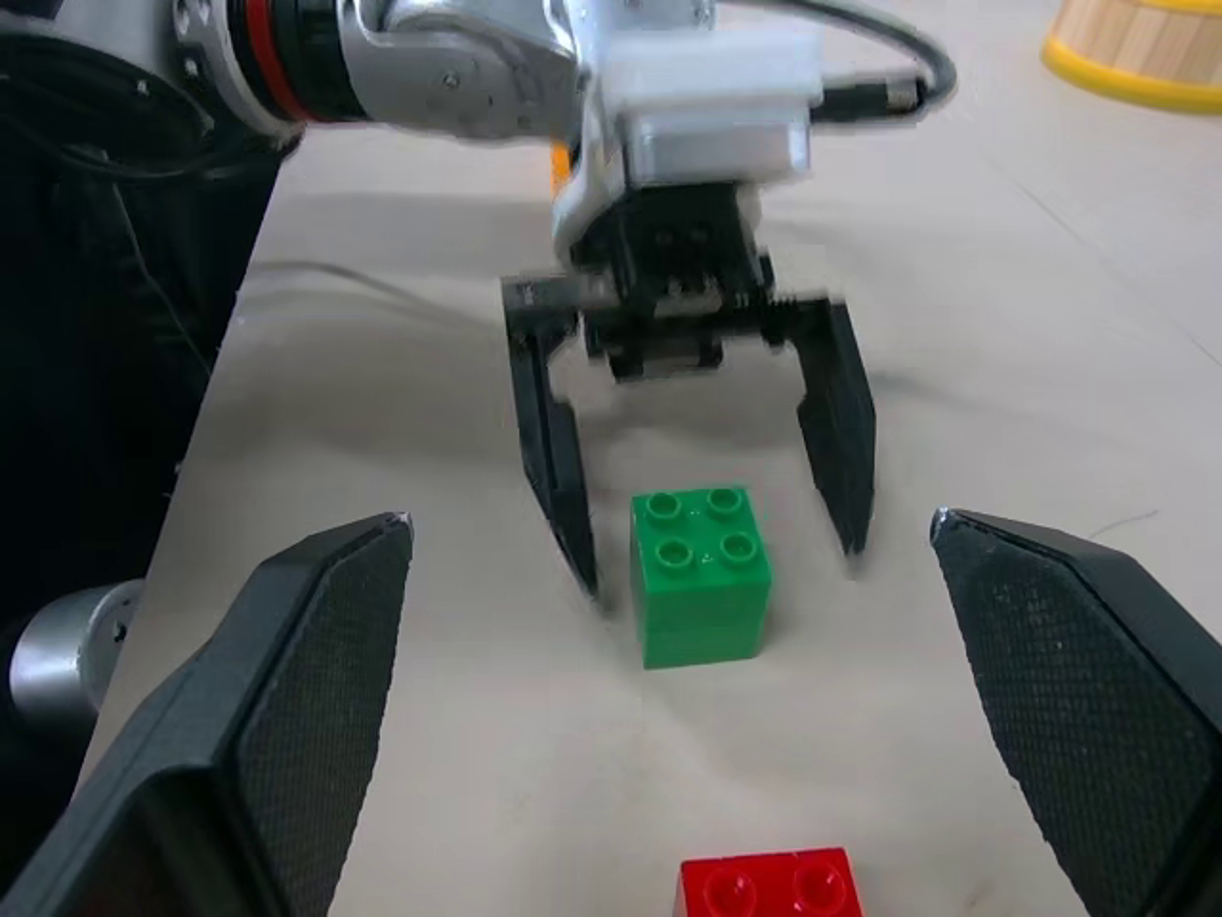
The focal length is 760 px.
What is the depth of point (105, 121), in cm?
25.6
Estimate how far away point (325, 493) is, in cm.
25.1
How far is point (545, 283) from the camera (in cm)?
22.0
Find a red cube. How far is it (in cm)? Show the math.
Position in the image: (768, 887)
Endpoints: (678, 881), (854, 881)
Size in the image = 854 - 678 = 176 px
Physical size: about 3.2 cm
Depth = focal length * physical size / size in the image = 760 * 3.2 / 176 = 13.8 cm
